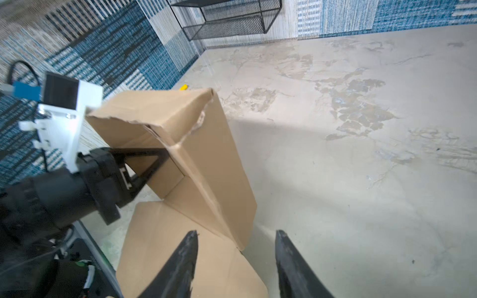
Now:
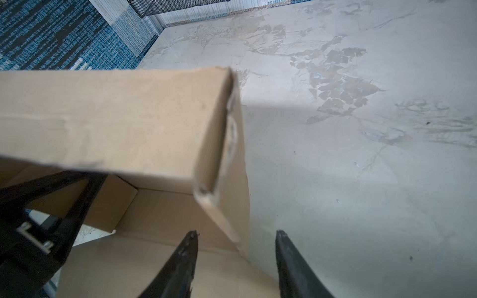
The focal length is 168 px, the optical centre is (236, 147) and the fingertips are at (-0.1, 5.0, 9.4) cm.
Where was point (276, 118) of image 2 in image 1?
[299, 132]
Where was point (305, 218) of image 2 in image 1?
[316, 220]
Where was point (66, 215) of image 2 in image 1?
[141, 175]
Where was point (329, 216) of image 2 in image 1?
[339, 220]
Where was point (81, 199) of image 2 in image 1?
[150, 167]
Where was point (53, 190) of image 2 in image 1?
[138, 156]
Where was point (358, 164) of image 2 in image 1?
[370, 177]
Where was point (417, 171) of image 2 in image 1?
[425, 189]
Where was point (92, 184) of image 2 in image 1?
[158, 160]
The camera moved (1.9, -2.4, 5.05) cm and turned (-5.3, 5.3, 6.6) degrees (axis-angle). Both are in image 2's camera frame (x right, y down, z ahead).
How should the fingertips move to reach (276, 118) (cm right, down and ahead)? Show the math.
Same point in image 1: (299, 132)
Lens distortion: small
Corrected for the turn = (299, 132) rotated by (5.3, -5.3, -6.6) degrees = (280, 111)
Parallax in y = 111 - 118 = -7 px, too small to triangulate
Estimated depth ≈ 29.2 cm
Right of the camera ≈ 7.1 cm
Down from the camera ≈ -4.7 cm
From the fingertips = (right, down, depth) - fingertips = (7.1, -4.7, 29.2) - (-0.1, 5.0, 9.4) = (7.2, -9.7, 19.8) cm
If I closed now, would that point be between the fingertips? no
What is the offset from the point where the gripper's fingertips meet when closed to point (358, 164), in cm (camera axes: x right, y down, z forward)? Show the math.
Same point in image 1: (370, 177)
Lens distortion: small
Corrected for the turn = (370, 177) rotated by (5.3, -5.3, -6.6) degrees = (347, 146)
Parallax in y = 146 - 164 = -18 px
Pixels from centre = 146 - 147 = -1 px
Depth = (focal length * move down - pixels from centre * move ahead) / parallax = (168 * (-2.4) - (-1) * 5.05) / (-18) = (-403.2 - (-5.05)) / (-18) = -398.15 / (-18) = 22.1 cm
Right of the camera = (x - centre x) * depth / focal length = (358 - 236) * 22.1 / 168 = 16.0 cm
Down from the camera = (y - centre y) * depth / focal length = (164 - 147) * 22.1 / 168 = 2.2 cm
From the fingertips = (right, down, depth) - fingertips = (16.0, 2.2, 22.1) - (-0.1, 5.0, 9.4) = (16.1, -2.8, 12.7) cm
If I closed now, would that point be between the fingertips? no
